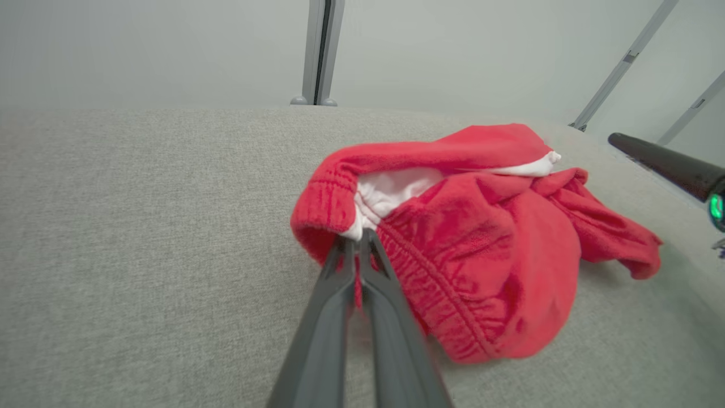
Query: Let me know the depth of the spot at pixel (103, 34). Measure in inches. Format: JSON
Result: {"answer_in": 17.1}
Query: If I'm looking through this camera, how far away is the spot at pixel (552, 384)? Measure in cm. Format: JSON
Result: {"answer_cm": 14.7}
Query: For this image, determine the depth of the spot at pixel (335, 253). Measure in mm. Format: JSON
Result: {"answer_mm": 90}
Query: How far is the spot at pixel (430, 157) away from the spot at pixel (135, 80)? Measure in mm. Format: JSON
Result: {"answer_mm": 638}
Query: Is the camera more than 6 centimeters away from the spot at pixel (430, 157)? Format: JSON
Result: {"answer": true}
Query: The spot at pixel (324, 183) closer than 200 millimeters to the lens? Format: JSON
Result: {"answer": true}
